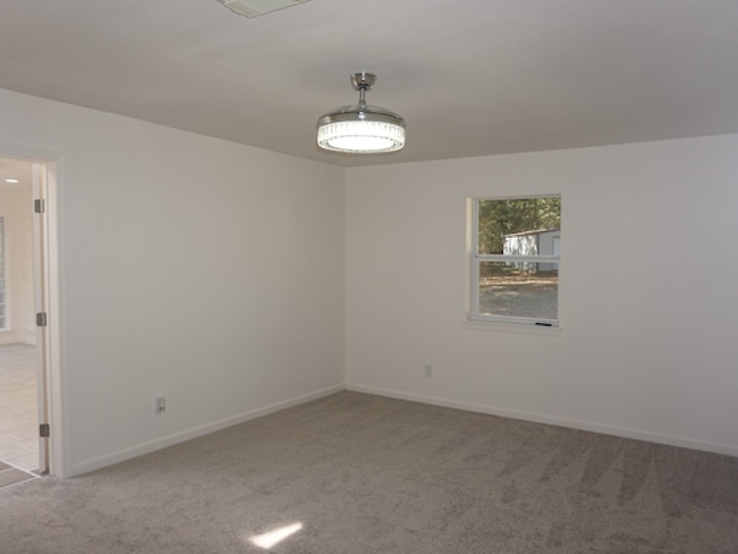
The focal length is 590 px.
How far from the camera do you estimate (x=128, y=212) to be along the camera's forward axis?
392cm

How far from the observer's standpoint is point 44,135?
11.2ft

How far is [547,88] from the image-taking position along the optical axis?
3154 mm

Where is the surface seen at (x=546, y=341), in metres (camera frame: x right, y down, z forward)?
(1.49, 0.54, 5.01)

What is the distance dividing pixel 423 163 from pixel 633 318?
226 centimetres

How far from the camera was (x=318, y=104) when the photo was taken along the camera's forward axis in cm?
348

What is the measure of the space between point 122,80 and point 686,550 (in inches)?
145

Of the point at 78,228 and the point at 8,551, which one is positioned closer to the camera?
the point at 8,551

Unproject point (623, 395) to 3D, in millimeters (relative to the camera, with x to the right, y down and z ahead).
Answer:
(2001, 934, 4697)

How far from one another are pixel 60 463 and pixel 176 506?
916 mm

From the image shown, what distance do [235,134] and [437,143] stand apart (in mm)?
1565

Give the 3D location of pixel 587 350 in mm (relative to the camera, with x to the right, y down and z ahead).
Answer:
(1771, 595, 4829)

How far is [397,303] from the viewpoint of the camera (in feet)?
19.0

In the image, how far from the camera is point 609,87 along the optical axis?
312 centimetres

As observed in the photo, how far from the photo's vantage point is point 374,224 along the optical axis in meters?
5.90

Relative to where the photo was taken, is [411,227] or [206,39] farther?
[411,227]

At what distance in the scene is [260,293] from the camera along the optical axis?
5.08 metres

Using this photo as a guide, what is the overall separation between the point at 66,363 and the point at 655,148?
442cm

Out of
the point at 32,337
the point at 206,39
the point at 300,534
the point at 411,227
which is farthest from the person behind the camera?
the point at 32,337

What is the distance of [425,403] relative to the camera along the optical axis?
561 cm

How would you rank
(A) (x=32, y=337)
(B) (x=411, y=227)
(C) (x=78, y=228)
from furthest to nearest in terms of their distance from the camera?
(A) (x=32, y=337) → (B) (x=411, y=227) → (C) (x=78, y=228)

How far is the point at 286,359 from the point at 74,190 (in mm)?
2463

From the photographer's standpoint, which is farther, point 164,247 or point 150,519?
point 164,247
